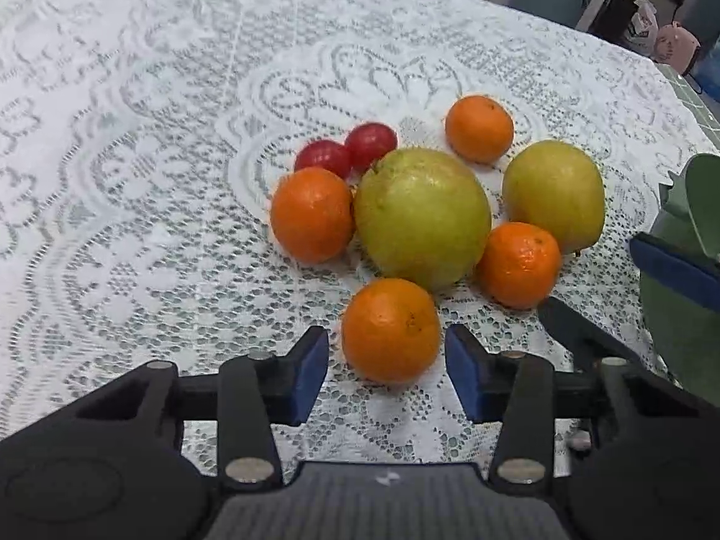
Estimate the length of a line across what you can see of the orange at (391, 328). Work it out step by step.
Actual size ~ 4.6 cm
Edges: (391, 278), (391, 386)
Size in the image = 386 - 278 = 108 px
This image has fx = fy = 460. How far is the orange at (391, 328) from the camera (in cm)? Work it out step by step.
Depth = focal length * actual size / size in the image = 460 * 4.6 / 108 = 19.6 cm
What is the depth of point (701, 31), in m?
1.948
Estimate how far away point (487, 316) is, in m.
0.239
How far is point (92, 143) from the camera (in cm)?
23.3
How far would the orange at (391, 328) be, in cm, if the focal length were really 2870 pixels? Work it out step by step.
Depth = focal length * actual size / size in the image = 2870 * 4.6 / 108 = 122.2 cm
